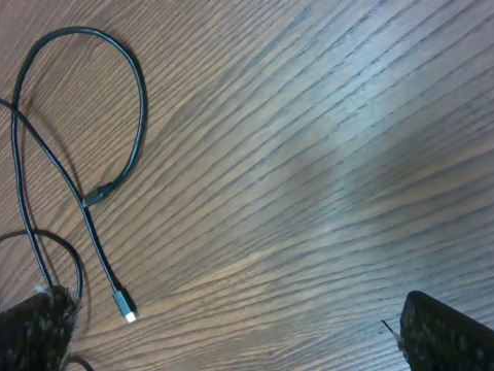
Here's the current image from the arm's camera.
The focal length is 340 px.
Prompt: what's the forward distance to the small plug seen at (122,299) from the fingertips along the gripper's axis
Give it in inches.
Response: 6.2 inches

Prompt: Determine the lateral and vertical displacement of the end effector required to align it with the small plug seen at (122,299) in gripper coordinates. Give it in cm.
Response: 10.9 centimeters to the left; 14.9 centimeters down

